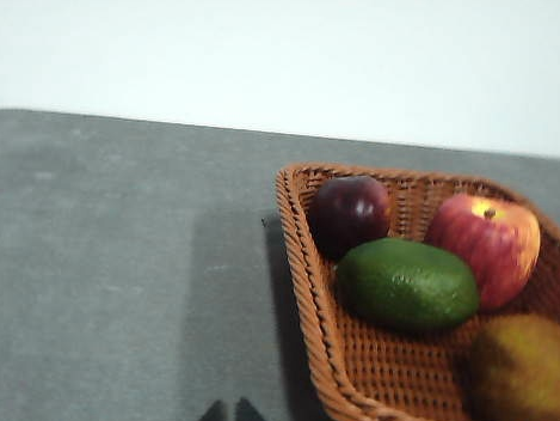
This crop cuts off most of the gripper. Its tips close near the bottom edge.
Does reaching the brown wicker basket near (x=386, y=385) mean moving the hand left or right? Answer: right
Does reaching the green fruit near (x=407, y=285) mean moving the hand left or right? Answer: right
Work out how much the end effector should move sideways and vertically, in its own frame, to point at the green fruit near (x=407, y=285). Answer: 102mm to the right and 40mm down
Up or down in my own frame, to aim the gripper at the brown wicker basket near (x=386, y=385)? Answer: down
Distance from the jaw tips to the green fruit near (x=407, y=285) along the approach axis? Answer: 193mm
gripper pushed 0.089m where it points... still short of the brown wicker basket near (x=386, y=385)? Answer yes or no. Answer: yes
